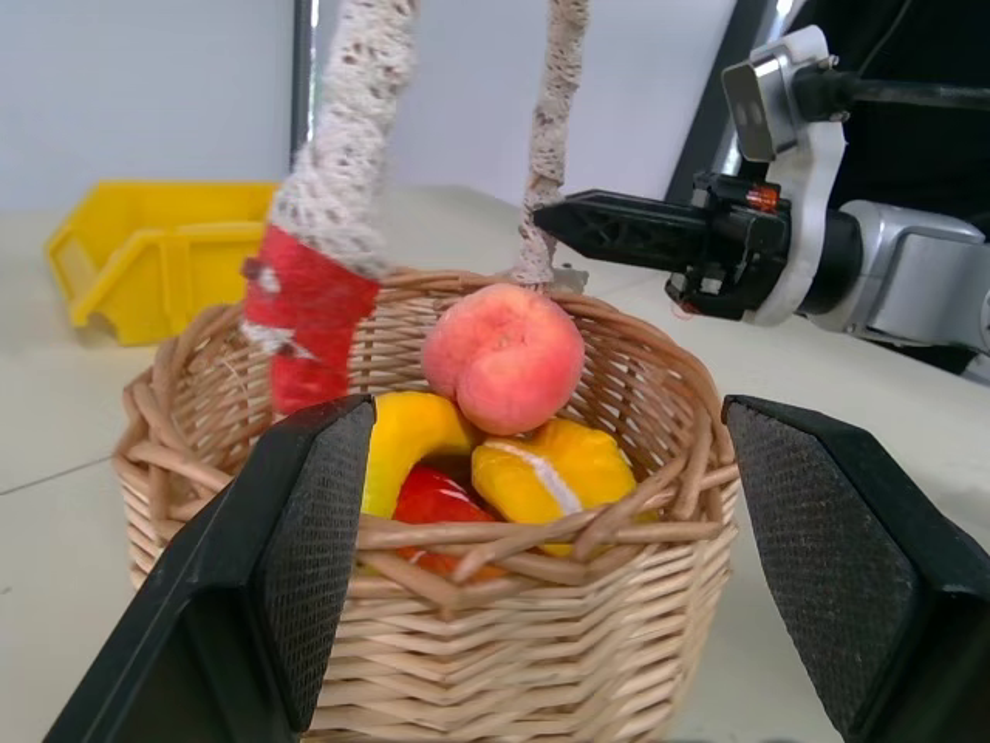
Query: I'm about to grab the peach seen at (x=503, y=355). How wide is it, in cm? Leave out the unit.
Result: 6.0
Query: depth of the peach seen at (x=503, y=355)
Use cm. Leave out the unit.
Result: 23.6
